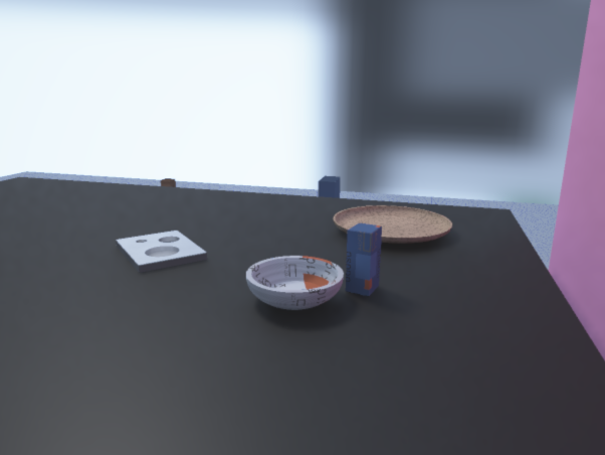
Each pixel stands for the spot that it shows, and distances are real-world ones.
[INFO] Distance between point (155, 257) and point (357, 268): 225 mm
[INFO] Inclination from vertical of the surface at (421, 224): 88 deg
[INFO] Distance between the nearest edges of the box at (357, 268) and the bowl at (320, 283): 6 mm
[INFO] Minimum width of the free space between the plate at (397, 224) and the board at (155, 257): 176 mm
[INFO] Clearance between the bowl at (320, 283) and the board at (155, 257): 100 mm
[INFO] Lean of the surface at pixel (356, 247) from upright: 0 deg
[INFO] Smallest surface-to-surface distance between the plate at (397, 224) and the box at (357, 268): 111 mm
